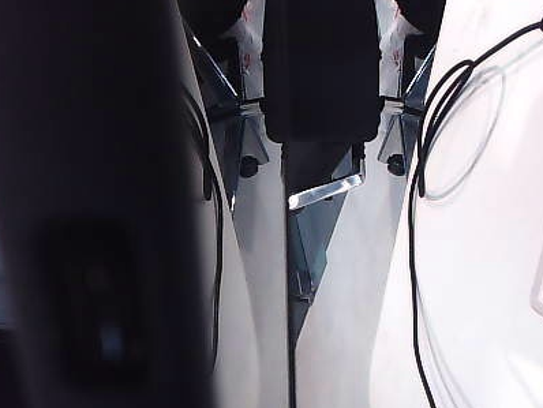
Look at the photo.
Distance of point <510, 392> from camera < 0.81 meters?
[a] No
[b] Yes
b
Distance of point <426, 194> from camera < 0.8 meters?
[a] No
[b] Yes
b
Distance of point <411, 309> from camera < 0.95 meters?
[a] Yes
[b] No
a
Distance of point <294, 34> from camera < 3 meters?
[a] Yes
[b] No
a
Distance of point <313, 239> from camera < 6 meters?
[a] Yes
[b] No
a
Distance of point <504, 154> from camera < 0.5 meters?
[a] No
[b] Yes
b
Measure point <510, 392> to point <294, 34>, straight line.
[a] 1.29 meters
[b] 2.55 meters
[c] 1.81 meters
a
